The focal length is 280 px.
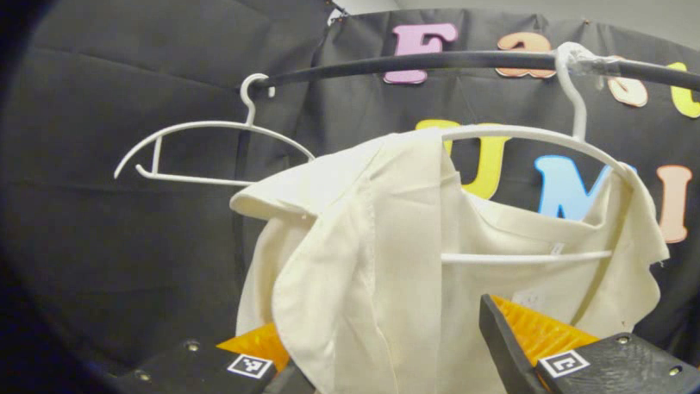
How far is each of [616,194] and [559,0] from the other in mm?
2580

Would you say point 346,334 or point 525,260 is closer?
point 346,334

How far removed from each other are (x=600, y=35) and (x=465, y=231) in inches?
45.25

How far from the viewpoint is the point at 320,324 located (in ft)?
0.343

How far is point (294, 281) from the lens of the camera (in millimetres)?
104

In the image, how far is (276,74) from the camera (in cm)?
102.5

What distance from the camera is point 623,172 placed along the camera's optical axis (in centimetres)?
15.0

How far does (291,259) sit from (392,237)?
50 mm

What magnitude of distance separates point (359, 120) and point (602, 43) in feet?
3.388

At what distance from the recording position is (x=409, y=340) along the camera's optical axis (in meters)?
0.133

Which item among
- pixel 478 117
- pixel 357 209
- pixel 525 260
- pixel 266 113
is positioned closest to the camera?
pixel 357 209

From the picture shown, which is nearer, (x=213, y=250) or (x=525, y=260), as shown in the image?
(x=525, y=260)

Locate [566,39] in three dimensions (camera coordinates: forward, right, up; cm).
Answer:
(61.0, 76.9, 65.2)

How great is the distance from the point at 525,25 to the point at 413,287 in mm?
1165

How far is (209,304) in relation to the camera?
918mm

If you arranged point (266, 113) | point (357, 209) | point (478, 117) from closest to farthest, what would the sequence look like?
point (357, 209) < point (478, 117) < point (266, 113)

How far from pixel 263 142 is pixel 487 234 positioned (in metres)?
1.017

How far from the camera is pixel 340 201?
119mm

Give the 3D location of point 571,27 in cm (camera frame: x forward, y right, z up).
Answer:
(59.4, 81.1, 73.0)

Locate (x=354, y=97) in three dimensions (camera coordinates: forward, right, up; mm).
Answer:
(1021, 7, 439)

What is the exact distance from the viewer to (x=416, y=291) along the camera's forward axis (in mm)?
133

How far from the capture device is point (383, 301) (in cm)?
13.0

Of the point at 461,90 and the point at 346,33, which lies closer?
the point at 461,90
